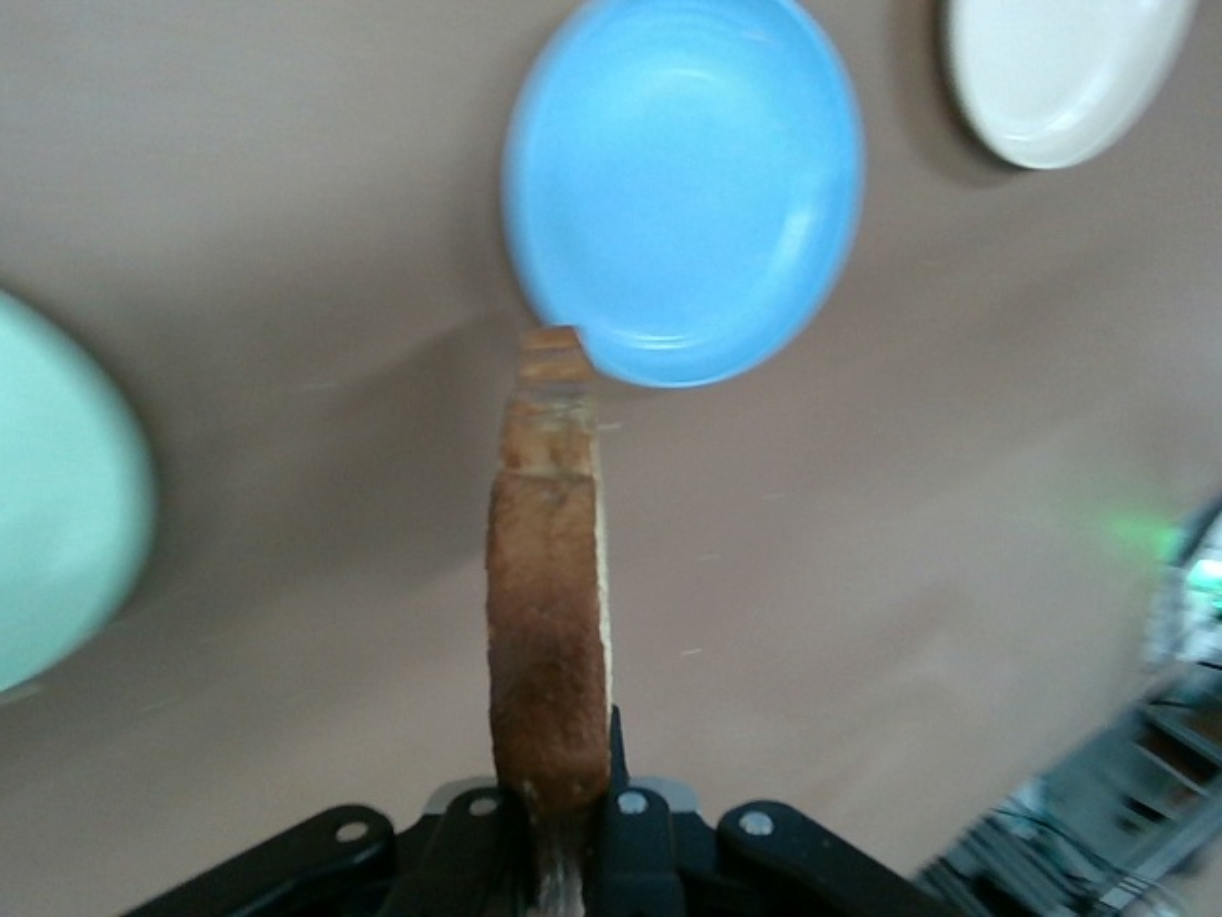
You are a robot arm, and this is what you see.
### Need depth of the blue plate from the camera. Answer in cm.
38.3

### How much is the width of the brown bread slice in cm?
1.9

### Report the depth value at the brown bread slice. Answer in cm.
11.8

